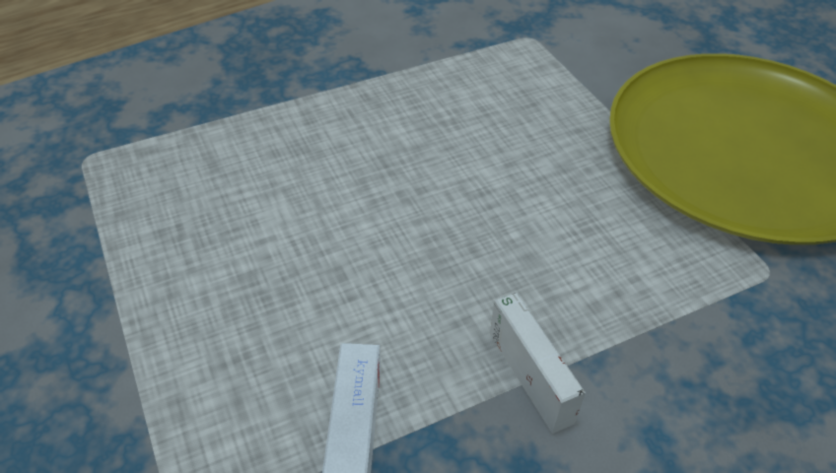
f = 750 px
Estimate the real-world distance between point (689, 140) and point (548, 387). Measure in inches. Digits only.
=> 7.8
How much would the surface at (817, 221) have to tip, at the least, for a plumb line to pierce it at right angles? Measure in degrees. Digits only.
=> 3
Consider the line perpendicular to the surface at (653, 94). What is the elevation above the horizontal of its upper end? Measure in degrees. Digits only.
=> 71
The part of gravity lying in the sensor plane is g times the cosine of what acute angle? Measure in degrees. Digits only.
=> 48
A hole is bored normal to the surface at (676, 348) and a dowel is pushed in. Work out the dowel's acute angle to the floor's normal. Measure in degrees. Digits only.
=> 0
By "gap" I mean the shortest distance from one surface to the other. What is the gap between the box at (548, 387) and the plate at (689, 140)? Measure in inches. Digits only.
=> 4.2
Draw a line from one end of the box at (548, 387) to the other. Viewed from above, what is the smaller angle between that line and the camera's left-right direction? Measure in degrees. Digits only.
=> 66
